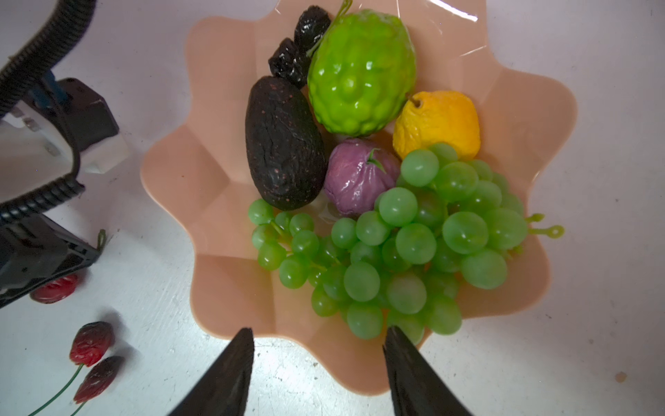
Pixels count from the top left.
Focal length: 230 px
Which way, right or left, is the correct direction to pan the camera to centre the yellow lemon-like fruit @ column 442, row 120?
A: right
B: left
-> A
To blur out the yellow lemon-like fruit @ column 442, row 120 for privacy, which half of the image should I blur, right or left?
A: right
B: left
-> A
